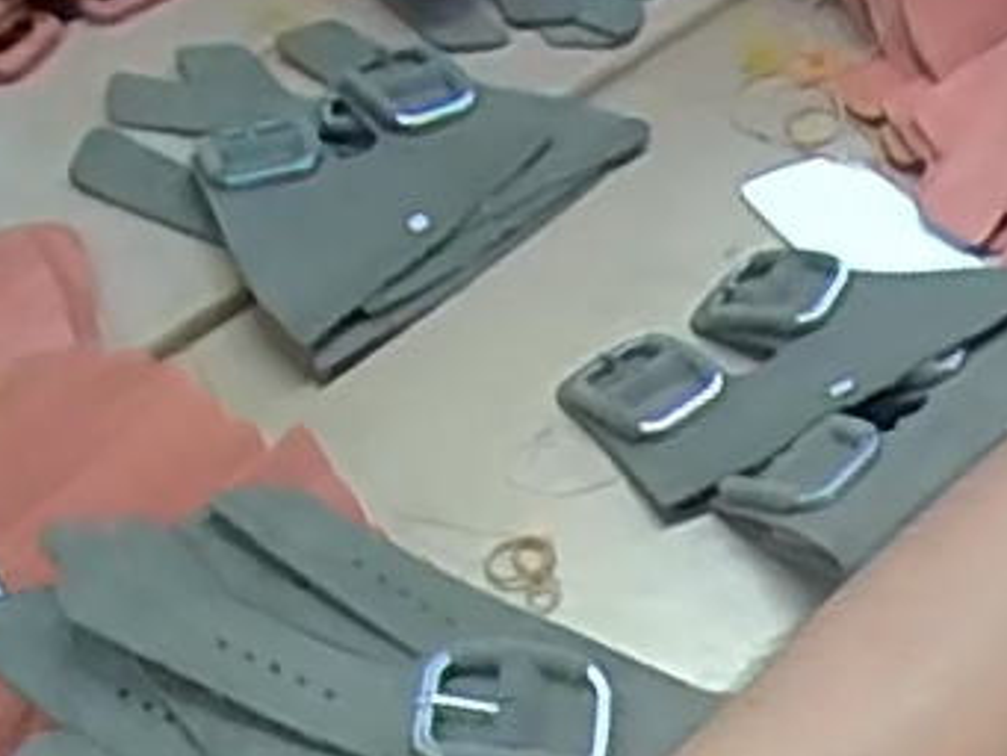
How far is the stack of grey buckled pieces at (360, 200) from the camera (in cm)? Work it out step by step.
Edge pixels: (72, 181), (648, 134)
Real size: about 22.3 cm
Size in pixels = sqrt((648 - 72)^2 + (181 - 134)^2) = 578 px
Focal length: about 1830 px
Depth = focal length * real size / size in pixels = 1830 * 22.3 / 578 = 70.6 cm
